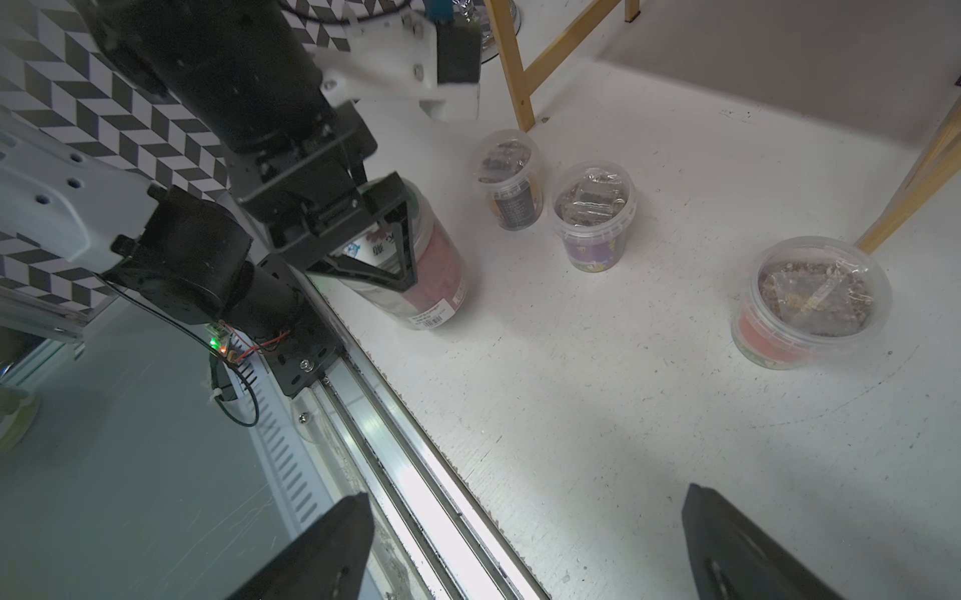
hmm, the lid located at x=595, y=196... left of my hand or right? With the gripper as reference, the lid located at x=595, y=196 sits to the right.
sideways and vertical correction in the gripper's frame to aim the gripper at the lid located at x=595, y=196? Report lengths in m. The alignment correction needed for the lid located at x=595, y=196 in the tool frame is 0.068 m right and 0.047 m up.
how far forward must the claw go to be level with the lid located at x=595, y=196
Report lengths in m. The lid located at x=595, y=196 lies ahead of the gripper tips, along the gripper axis, by 0.215 m.
